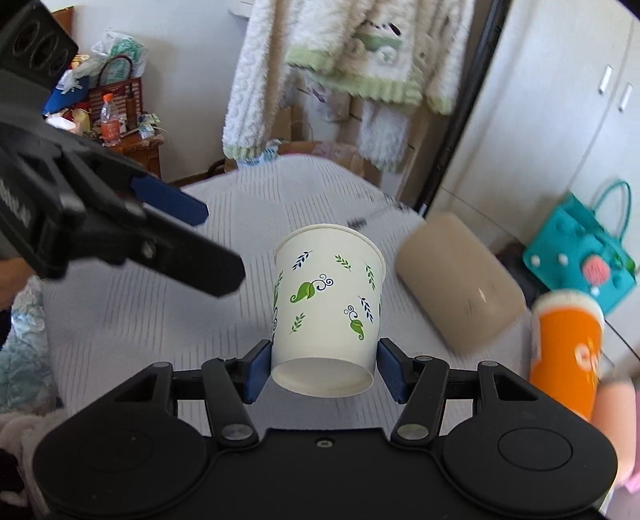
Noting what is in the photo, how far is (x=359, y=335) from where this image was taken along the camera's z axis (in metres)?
0.123

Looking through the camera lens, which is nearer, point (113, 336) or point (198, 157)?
point (113, 336)

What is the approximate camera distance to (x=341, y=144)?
0.990m

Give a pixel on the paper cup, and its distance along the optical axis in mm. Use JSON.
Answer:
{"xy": [326, 310], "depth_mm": 124}

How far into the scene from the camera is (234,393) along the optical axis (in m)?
0.074

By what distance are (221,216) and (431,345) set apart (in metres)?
0.233

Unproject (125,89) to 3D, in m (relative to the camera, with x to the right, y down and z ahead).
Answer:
(-0.697, -0.671, 0.713)

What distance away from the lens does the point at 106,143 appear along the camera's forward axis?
2.206 feet

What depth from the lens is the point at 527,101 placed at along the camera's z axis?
21.75 inches

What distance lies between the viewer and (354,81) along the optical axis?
54.8cm

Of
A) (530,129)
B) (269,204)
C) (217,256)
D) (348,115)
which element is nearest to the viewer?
(217,256)

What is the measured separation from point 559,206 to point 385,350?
695 millimetres

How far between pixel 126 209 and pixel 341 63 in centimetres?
64.1

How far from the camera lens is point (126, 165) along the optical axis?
0.450ft

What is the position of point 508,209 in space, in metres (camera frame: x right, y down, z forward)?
(0.557, -0.211, 0.749)

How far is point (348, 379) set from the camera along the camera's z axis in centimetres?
12.6

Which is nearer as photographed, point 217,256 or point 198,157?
point 217,256

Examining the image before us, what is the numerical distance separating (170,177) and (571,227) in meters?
1.556
